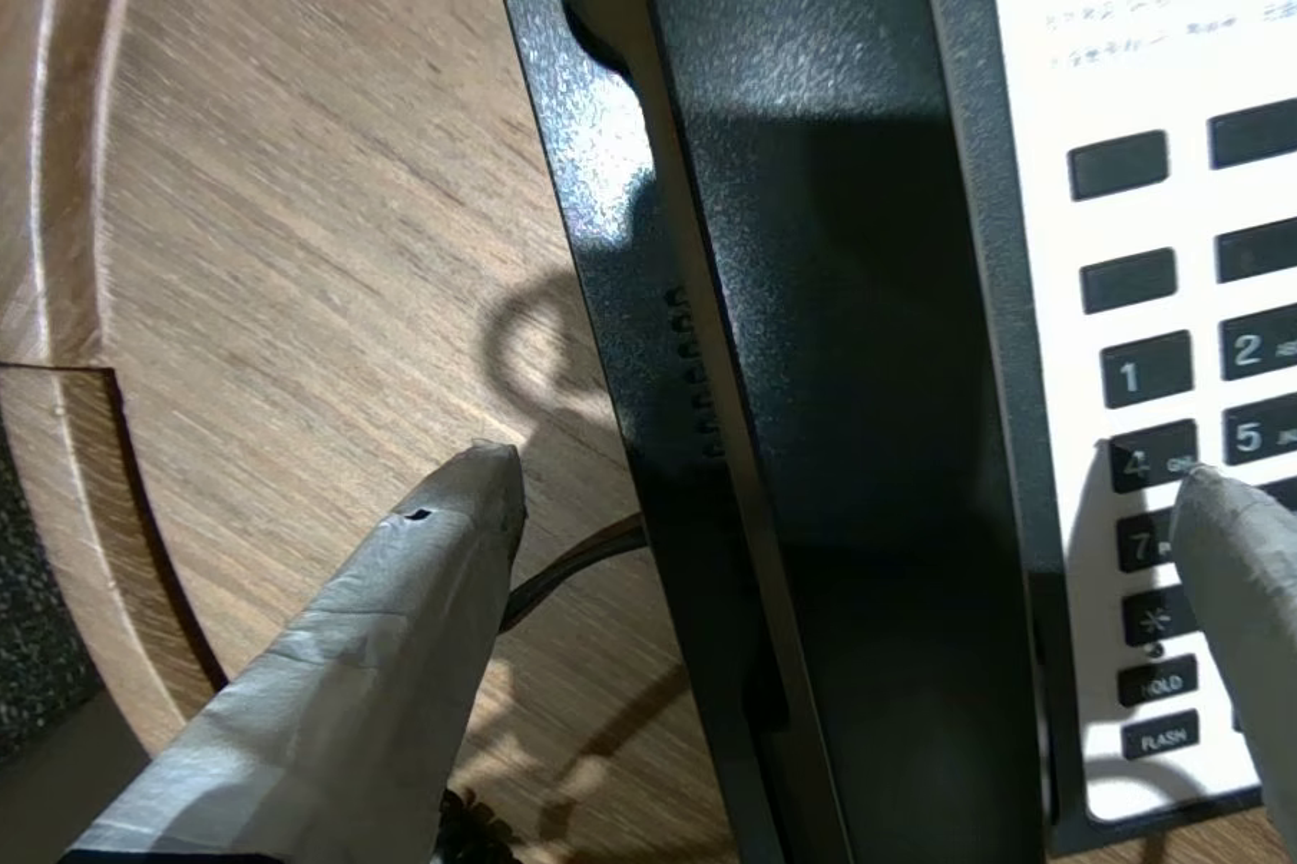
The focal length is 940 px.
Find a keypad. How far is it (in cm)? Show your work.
Location: (1151, 363)
Edge pixels: (1103, 380), (1191, 359)
Span in the image = √((1191 − 1103)² + (380 − 359)²) = 90 px
Physical span ≈ 1.5 cm
Distance = focal length × physical span / span in the image = 940 × 1.5 / 90 = 15.7 cm
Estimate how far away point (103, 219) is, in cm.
17.4
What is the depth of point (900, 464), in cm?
12.6
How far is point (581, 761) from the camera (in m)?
0.209
